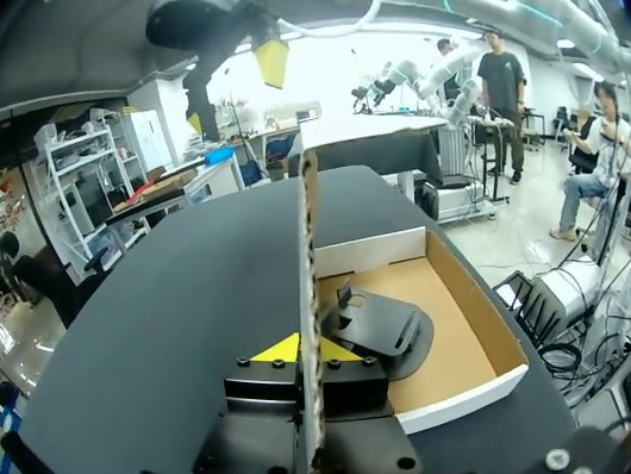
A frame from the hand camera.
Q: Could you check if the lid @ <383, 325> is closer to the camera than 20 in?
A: Yes
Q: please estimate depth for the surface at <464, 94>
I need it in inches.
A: 50.2
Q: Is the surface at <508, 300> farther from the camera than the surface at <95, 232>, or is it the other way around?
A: surface at <95, 232>
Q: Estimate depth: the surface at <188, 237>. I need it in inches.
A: 20.8
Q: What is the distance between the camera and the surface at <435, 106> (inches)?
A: 64.6
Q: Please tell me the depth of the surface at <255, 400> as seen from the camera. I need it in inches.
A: 2.6
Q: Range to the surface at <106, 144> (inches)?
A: 88.7
